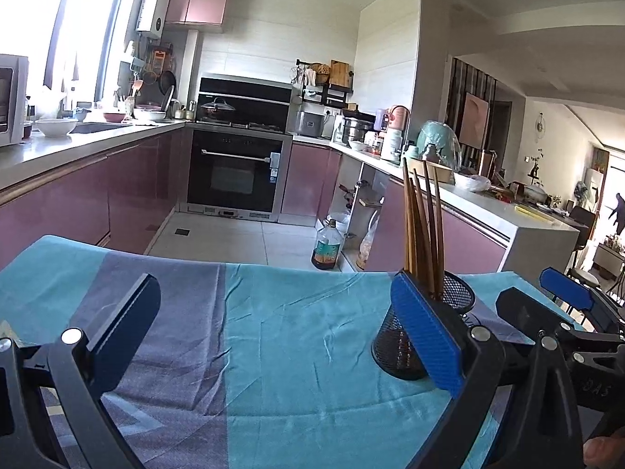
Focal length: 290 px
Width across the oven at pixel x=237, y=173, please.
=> About 82.9 centimeters across.
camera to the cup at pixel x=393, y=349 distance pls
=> That's 24.1 centimeters.
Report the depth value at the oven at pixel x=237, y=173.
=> That's 243.0 centimeters.
